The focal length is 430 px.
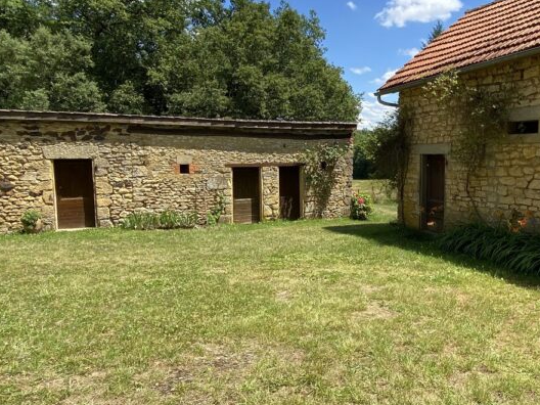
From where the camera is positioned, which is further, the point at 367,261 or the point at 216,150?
the point at 216,150

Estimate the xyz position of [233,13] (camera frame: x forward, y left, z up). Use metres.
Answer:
(28.72, 2.07, 12.41)

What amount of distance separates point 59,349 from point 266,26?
1001 inches

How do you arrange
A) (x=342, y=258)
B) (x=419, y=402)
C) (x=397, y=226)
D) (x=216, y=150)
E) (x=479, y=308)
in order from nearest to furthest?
(x=419, y=402)
(x=479, y=308)
(x=342, y=258)
(x=397, y=226)
(x=216, y=150)

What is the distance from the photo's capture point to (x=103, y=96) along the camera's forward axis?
23.4 metres

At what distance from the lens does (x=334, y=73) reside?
30311 millimetres

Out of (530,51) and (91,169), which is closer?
(530,51)

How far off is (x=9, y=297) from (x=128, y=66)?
2159 cm

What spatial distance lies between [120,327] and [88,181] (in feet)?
27.3

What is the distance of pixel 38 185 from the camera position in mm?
11609

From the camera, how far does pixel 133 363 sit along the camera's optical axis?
3.75 meters

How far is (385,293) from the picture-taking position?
520cm

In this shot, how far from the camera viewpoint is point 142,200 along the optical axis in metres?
12.3

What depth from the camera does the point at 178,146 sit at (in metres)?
12.4

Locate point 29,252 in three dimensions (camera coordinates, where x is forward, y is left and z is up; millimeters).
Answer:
(9045, 4339, -909)

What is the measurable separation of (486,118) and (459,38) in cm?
274

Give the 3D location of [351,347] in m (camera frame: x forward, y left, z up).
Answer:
(3.67, -0.73, -1.25)

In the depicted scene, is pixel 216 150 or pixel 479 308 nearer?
pixel 479 308

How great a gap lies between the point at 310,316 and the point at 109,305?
7.71ft

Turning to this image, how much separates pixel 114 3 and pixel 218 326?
77.5 feet

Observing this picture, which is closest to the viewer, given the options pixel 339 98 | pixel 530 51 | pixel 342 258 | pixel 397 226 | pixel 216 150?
pixel 530 51

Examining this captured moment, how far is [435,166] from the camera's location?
29.8ft

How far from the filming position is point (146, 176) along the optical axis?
40.2 ft
